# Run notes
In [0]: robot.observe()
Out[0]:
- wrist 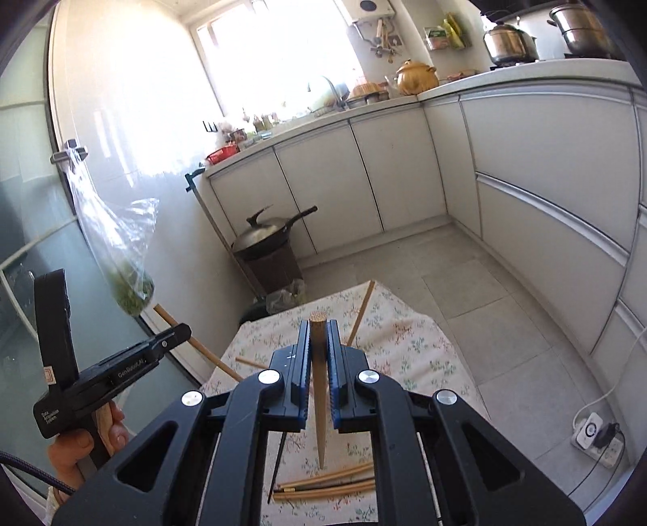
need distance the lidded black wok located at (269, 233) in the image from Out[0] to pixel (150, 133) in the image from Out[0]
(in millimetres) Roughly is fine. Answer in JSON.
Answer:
{"result_mm": 718}
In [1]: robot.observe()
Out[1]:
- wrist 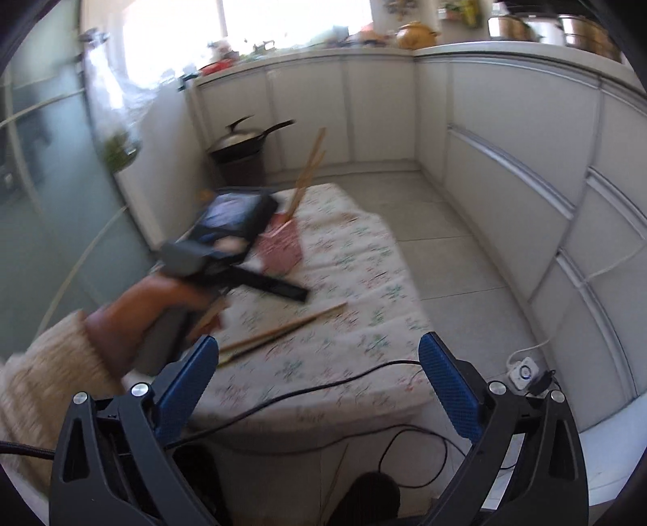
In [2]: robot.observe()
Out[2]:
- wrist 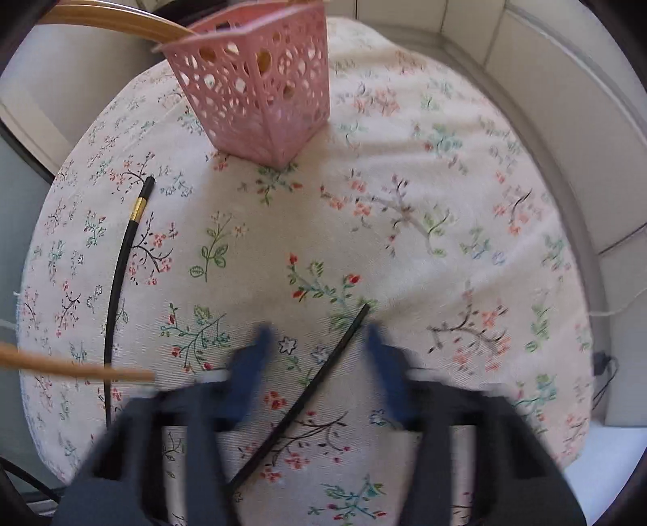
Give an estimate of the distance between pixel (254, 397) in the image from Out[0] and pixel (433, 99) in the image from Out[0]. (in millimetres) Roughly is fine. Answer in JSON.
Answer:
{"result_mm": 1245}
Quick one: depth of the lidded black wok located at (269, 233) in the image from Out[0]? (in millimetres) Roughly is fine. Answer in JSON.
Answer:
{"result_mm": 1075}
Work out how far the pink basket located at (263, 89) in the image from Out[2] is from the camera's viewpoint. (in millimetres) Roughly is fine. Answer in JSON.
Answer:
{"result_mm": 95}
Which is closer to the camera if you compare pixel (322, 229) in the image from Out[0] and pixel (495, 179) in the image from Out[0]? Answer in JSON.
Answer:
{"result": "pixel (495, 179) in the image from Out[0]"}
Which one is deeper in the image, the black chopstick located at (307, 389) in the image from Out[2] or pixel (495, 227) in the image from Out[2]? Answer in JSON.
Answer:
{"result": "pixel (495, 227) in the image from Out[2]"}
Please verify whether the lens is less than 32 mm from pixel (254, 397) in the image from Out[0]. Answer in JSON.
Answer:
{"result": false}
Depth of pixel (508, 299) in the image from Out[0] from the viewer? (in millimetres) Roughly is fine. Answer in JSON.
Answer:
{"result_mm": 731}
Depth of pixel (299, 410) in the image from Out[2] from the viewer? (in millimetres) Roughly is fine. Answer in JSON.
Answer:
{"result_mm": 108}
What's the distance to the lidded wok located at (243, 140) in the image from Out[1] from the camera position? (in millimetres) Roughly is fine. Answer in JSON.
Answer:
{"result_mm": 1006}
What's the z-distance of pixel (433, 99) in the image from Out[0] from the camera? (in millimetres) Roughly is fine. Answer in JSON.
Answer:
{"result_mm": 853}
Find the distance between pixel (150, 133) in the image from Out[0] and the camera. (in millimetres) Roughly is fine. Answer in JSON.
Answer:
{"result_mm": 755}
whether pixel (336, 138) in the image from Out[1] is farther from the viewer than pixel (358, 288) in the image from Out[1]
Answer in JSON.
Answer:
{"result": true}
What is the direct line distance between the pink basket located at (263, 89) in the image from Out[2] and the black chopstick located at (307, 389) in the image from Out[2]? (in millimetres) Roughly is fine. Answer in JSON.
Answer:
{"result_mm": 147}
